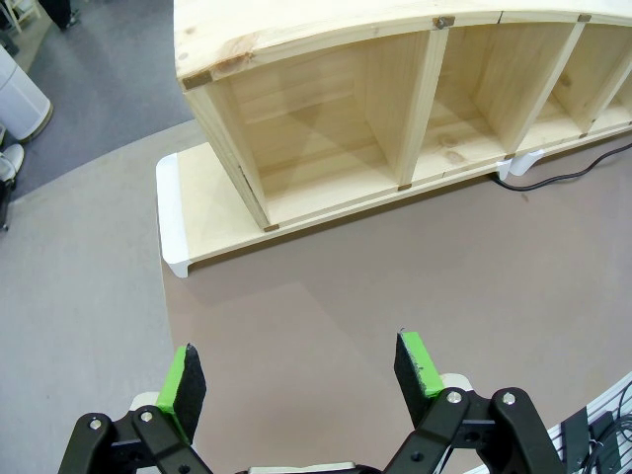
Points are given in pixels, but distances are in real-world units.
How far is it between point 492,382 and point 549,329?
124mm

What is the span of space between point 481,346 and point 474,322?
36mm

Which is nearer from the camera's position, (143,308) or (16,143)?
(143,308)

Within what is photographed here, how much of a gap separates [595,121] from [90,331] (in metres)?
1.810

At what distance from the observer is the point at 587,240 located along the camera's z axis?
0.489 m

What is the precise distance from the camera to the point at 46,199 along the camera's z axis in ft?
5.228

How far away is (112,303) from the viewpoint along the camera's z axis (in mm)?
1346

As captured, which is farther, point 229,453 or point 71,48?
point 71,48

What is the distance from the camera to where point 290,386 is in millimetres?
462

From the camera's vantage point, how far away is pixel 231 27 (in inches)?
9.32

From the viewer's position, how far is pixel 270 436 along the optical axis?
43.9 cm

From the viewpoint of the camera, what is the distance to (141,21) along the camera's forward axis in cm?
210.8

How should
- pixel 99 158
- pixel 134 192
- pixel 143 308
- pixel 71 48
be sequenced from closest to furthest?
pixel 143 308 < pixel 134 192 < pixel 99 158 < pixel 71 48

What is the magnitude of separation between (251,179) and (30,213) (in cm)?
197.3

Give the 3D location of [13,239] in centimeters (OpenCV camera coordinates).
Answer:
(-173.5, -1.6, 153.0)

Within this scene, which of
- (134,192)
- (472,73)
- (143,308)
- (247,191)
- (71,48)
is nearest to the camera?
(247,191)

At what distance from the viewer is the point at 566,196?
1.704 feet

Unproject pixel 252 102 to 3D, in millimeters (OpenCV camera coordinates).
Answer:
(-95, -209, 502)

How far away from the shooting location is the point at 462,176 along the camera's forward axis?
1.609 ft

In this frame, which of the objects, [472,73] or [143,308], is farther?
[143,308]

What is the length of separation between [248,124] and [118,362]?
3.955 feet

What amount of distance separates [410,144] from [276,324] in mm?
299

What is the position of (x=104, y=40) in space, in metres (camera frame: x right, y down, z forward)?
(-1.615, -1.537, 2.087)
